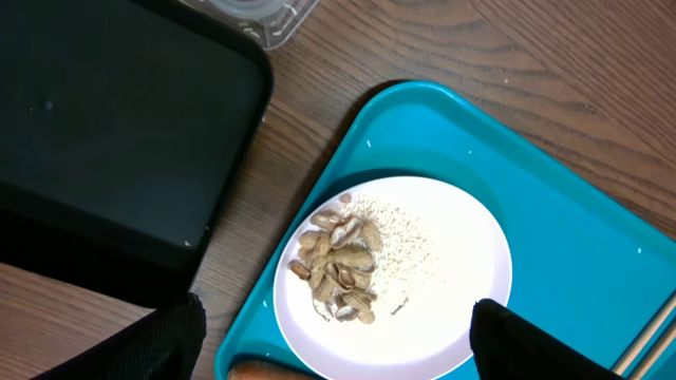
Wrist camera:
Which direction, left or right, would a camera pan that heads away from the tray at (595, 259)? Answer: left
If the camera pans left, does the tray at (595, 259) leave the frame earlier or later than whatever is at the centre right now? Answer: earlier
